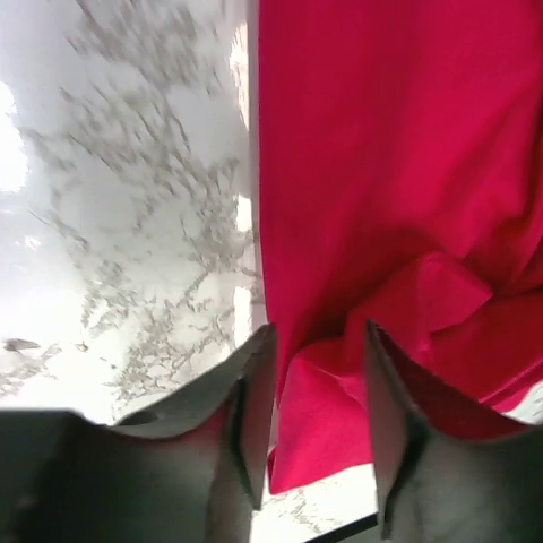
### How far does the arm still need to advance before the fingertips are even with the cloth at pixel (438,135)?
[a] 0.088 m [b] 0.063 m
b

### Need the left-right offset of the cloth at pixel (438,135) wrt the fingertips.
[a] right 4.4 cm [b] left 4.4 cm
a

